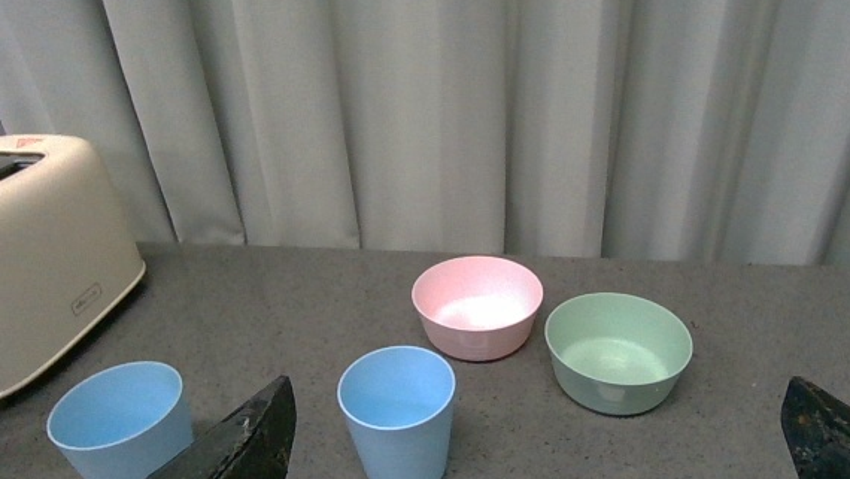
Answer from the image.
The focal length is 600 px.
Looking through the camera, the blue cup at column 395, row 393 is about 44 cm away.
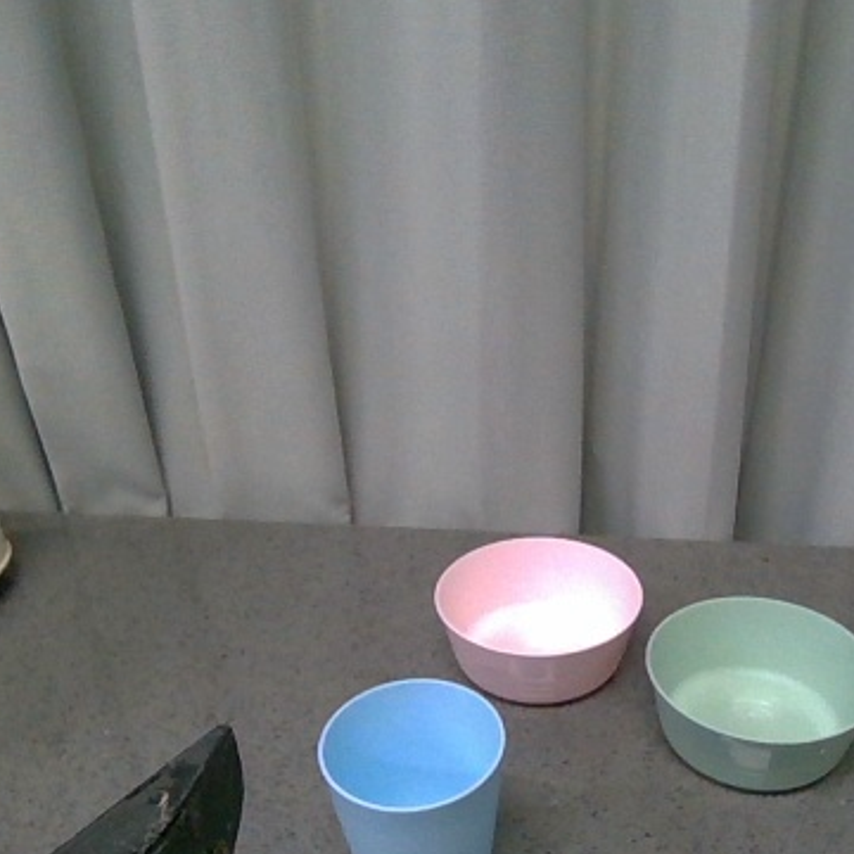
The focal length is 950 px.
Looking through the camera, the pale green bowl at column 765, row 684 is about 54 cm away.
